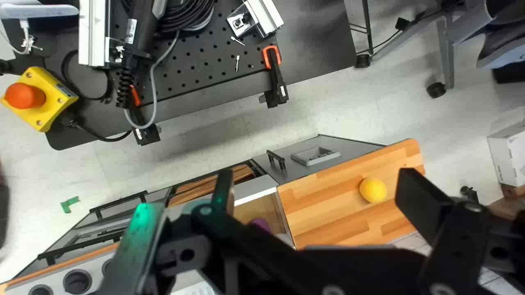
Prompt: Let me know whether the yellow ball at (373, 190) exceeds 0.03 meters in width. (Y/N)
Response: Y

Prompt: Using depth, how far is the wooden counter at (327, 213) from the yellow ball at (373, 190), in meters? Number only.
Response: 0.123

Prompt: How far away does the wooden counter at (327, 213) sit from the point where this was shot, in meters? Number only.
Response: 0.744

